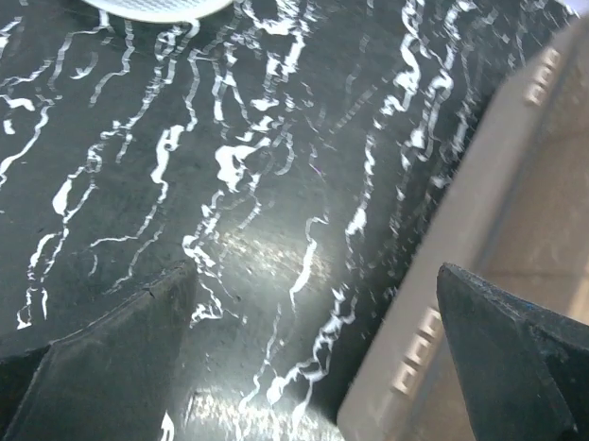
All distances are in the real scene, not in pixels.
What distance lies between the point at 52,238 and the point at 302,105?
0.761 feet

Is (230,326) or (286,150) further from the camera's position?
(286,150)

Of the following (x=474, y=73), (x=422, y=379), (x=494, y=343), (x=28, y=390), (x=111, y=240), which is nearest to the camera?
(x=28, y=390)

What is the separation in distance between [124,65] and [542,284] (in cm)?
34.7

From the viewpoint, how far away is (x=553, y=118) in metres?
0.287

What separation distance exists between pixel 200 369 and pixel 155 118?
208 millimetres

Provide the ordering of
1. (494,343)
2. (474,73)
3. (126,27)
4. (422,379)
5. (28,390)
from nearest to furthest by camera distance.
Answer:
(28,390)
(494,343)
(422,379)
(126,27)
(474,73)

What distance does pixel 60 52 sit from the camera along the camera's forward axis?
334mm

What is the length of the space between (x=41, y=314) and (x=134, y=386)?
0.249 meters

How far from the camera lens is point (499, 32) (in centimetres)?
45.3

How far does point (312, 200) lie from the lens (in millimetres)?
370

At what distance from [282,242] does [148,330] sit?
0.811 ft

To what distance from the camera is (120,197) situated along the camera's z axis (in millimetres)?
331

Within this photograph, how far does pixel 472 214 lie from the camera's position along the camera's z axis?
1.016 feet

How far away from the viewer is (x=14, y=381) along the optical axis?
0.065 m

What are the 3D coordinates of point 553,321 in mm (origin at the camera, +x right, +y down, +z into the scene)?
(58, 23, 87)

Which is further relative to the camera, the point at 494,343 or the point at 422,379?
the point at 422,379

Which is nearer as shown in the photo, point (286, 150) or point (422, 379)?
point (422, 379)

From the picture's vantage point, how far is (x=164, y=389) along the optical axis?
0.416 ft

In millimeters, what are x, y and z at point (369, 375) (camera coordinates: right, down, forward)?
(61, 126, 326)

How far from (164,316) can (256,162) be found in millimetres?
251

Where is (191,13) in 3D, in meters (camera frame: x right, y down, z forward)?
(-0.089, -0.180, 0.361)

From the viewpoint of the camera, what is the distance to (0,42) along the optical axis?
32.4cm
